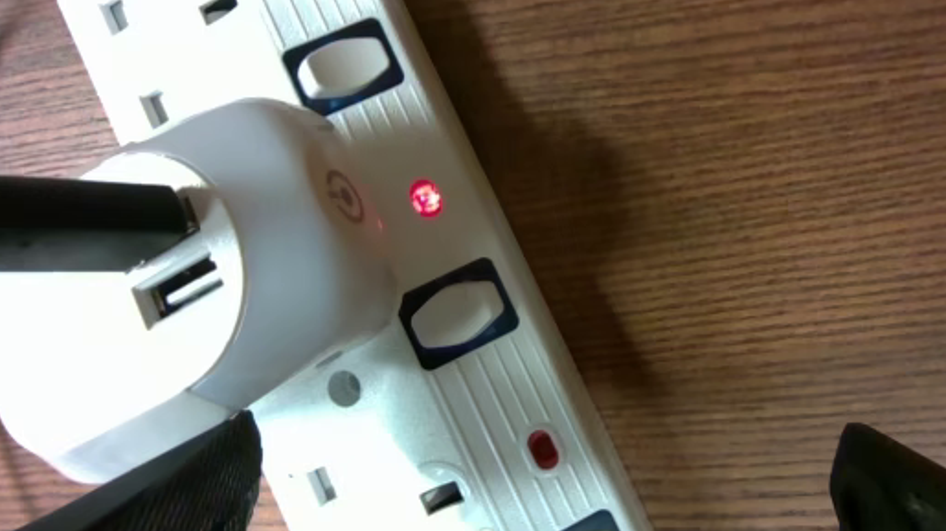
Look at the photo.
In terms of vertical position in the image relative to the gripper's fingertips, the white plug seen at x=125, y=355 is further up.
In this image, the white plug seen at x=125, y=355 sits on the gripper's left.
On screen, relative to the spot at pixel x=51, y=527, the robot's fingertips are higher.
